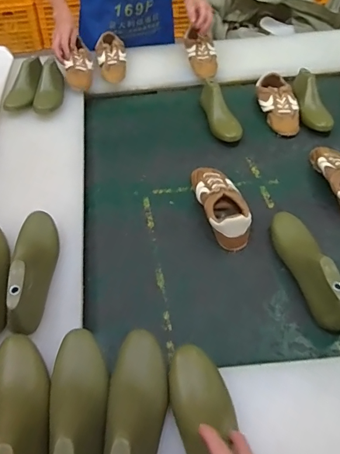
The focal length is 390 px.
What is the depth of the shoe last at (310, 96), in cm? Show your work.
Opposite edges: (301, 68), (328, 132)
Physical size ≈ 19.3 cm
Apparent size = √((328 − 301)² + (132 − 68)²) = 69 px
Distance = focal length × physical size ÷ apparent size = 390 × 19.3 ÷ 69 = 109.1 cm
